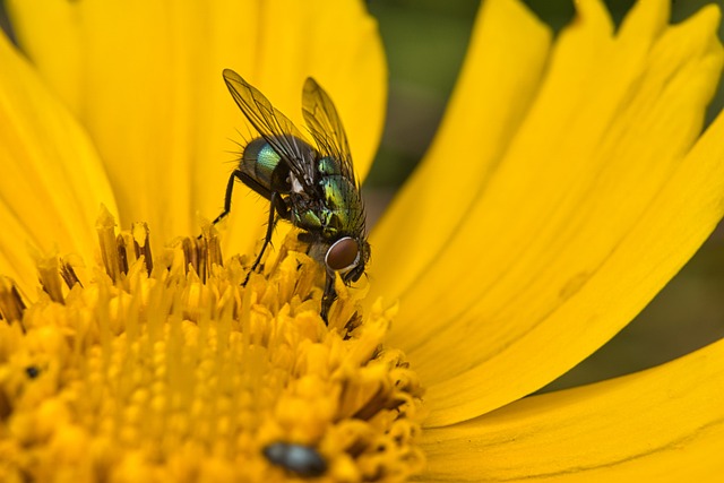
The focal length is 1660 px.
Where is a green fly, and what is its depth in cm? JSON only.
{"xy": [303, 180], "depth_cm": 7.1}
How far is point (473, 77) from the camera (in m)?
0.079
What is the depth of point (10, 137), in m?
0.074
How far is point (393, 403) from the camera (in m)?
0.067
